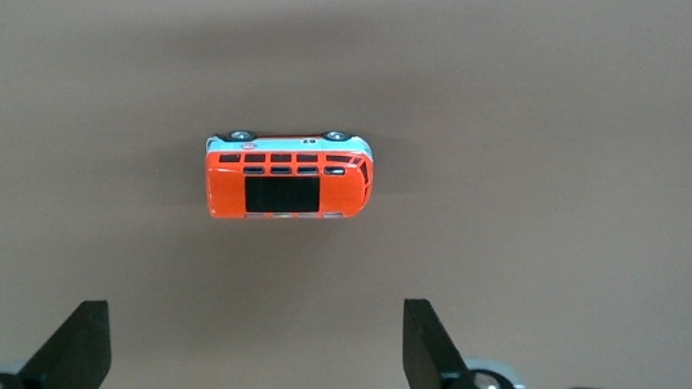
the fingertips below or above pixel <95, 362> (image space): above
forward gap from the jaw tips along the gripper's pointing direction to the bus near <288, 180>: 177 mm
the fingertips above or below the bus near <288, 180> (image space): below
